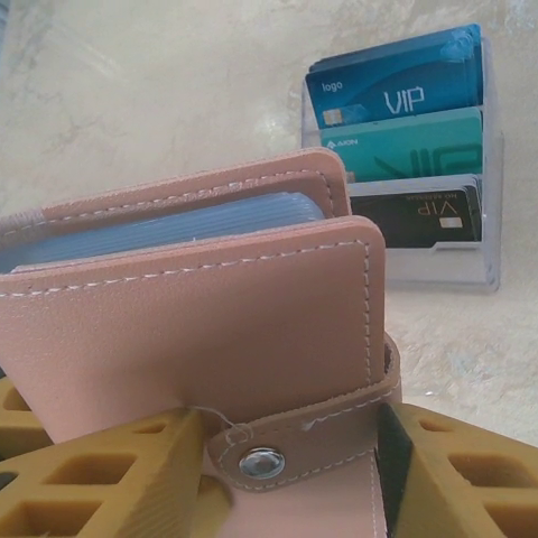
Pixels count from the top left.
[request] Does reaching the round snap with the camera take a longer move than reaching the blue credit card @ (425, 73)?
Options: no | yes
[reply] no
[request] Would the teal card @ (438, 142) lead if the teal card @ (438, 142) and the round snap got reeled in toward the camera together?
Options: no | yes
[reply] no
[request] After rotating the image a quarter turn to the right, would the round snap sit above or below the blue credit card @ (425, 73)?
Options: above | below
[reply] above
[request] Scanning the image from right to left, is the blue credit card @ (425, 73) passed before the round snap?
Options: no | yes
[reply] yes
